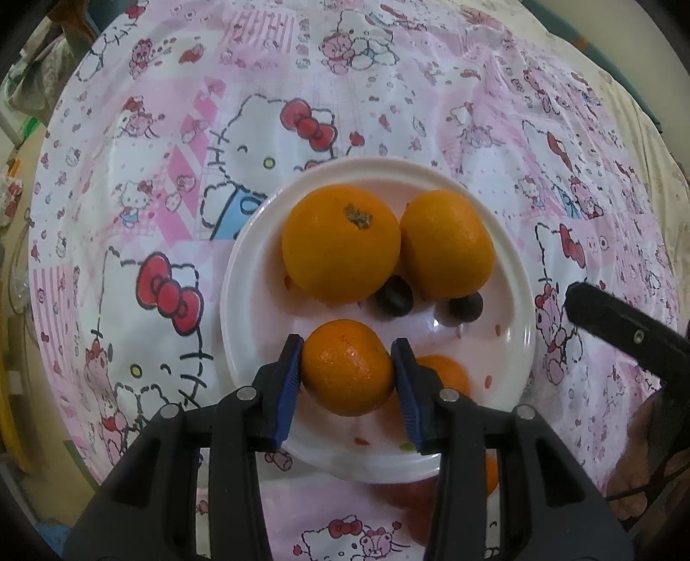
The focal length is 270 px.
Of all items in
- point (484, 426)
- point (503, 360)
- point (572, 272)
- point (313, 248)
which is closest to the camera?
point (484, 426)

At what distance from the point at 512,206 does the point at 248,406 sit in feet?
0.79

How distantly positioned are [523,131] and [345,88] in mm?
217

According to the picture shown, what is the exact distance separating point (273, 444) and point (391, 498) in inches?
4.16

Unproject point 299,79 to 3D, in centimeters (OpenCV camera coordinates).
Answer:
(-4.3, -17.9, 19.1)

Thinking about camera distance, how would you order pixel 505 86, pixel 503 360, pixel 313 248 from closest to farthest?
pixel 313 248 → pixel 503 360 → pixel 505 86

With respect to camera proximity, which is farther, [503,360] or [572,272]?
[572,272]

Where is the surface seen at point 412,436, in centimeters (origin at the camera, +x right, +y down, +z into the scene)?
(2.1, 5.1, 7.2)

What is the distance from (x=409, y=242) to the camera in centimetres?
13.5

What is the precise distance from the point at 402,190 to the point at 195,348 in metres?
0.16

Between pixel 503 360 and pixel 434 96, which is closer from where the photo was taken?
pixel 503 360

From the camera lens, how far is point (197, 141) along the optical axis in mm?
151

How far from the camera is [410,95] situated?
0.20 m

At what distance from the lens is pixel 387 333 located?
158mm

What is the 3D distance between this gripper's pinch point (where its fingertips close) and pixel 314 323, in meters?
0.03

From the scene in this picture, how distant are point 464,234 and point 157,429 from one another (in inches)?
6.03

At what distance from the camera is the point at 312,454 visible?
0.11 m

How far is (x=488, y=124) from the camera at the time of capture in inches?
8.76

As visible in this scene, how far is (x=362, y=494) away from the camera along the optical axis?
12.3 centimetres

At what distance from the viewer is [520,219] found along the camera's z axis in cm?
19.2

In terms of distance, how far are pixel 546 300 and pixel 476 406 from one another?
0.16 meters

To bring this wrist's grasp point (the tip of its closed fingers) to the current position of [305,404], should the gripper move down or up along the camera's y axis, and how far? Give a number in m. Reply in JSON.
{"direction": "down", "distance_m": 0.031}

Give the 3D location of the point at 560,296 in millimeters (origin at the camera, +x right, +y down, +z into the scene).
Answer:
(186, 17, 175)

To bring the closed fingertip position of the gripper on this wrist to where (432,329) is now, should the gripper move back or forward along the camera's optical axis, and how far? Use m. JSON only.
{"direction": "forward", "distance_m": 0.033}

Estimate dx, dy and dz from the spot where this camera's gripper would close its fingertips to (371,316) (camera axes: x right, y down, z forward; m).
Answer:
(0.016, -0.011, 0.028)

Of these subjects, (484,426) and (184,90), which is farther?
(184,90)

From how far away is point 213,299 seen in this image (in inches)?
5.13
